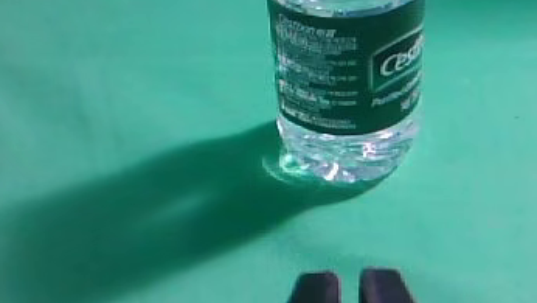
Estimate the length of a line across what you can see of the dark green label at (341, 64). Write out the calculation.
Physical span ≈ 5.5 cm
Opposite edges: (276, 67), (419, 61)
Apparent span = sqrt((419 - 276)^2 + (67 - 61)^2) = 143 px
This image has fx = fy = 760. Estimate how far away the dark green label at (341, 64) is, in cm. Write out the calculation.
Distance from the camera = focal length * physical span / apparent span = 760 * 5.5 / 143 = 29.2 cm
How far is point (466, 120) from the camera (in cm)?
35.3
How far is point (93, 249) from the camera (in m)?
0.30
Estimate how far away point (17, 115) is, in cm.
36.3
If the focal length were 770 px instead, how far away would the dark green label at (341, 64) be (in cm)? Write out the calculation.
Distance from the camera = focal length * physical span / apparent span = 770 * 5.5 / 143 = 29.6 cm
